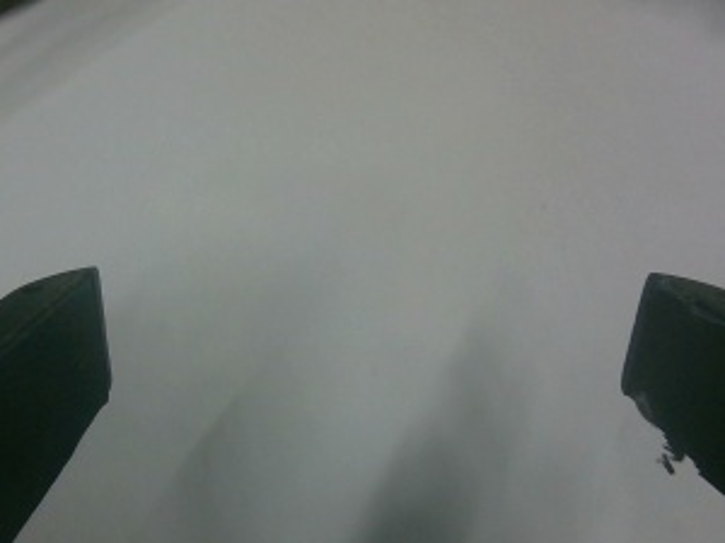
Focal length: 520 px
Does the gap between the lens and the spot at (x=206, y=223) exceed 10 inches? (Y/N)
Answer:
N
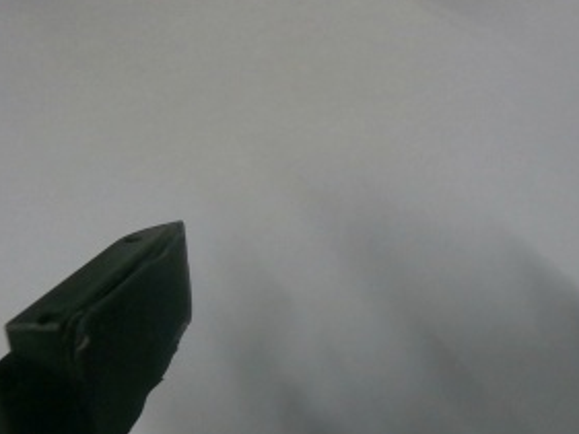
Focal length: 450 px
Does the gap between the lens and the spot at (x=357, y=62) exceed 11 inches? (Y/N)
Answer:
N
